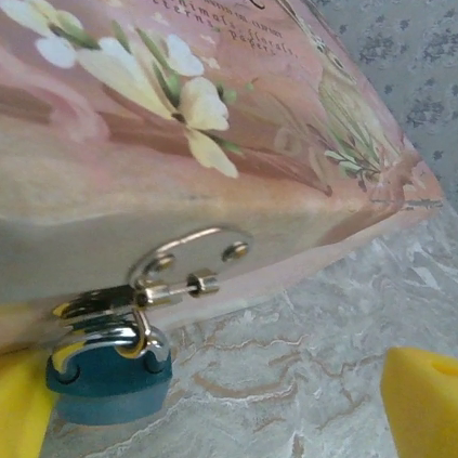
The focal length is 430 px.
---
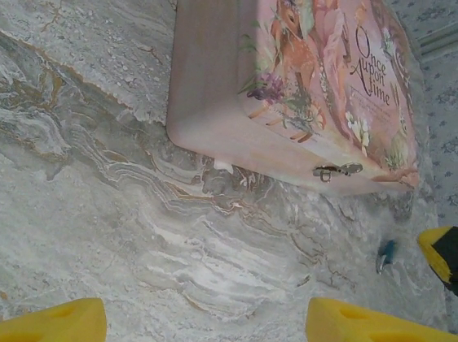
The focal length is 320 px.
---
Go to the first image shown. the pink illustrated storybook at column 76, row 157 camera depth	58 millimetres
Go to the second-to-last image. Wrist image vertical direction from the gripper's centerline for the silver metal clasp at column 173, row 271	up
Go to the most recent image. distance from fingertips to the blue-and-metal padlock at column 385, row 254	441 millimetres
